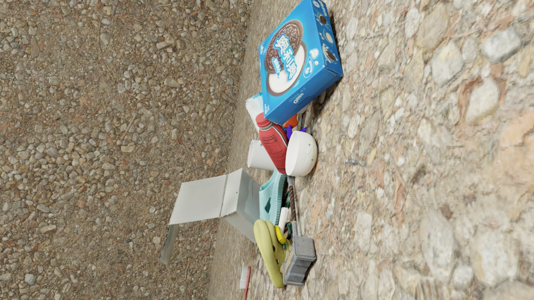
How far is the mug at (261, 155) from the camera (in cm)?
123.8
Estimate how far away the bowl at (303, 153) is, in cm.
86.6
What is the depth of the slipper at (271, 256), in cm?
91.3
